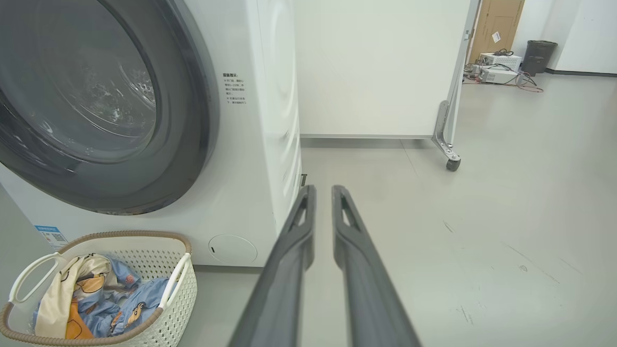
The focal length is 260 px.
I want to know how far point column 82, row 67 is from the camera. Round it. About 43 centimeters from the camera.
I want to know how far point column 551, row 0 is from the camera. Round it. About 217 centimeters from the camera.
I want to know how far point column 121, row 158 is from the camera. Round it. About 45 centimeters from the camera.
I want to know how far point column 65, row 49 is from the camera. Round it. About 41 centimeters from the camera.
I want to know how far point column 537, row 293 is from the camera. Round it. About 52 centimeters from the camera.
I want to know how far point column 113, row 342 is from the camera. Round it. About 35 centimeters from the camera.
